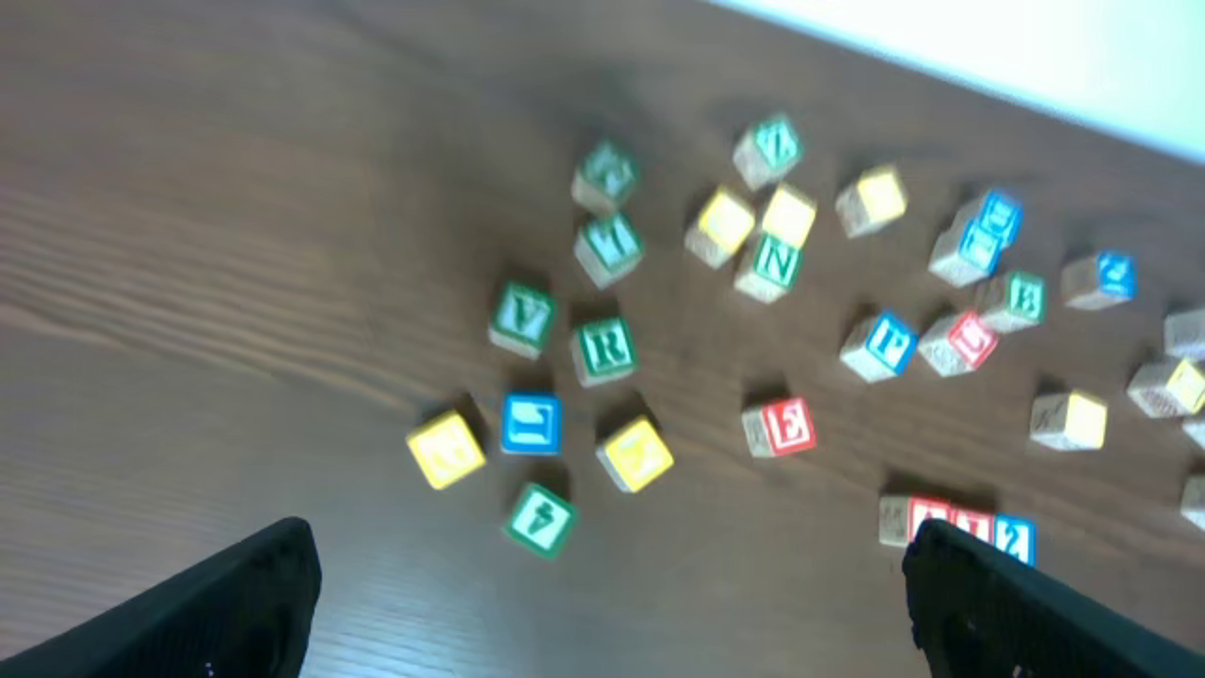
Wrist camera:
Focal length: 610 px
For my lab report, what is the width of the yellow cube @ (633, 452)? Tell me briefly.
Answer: Roughly 0.033 m.
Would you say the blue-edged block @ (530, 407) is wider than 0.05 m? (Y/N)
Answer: N
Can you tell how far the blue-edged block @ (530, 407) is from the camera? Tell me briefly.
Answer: Around 0.336 m.
